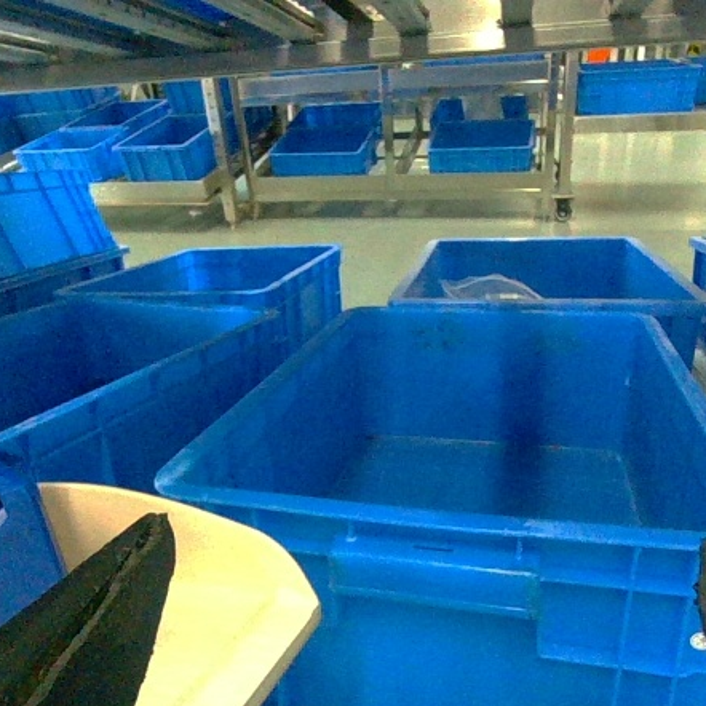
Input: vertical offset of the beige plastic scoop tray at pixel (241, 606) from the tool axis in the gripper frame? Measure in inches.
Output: You'd move 5.9 inches down.
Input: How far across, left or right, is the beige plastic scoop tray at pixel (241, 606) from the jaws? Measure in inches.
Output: 2.7 inches left or so.
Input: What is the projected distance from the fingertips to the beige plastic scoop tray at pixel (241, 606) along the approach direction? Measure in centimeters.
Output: 11.9 centimeters.
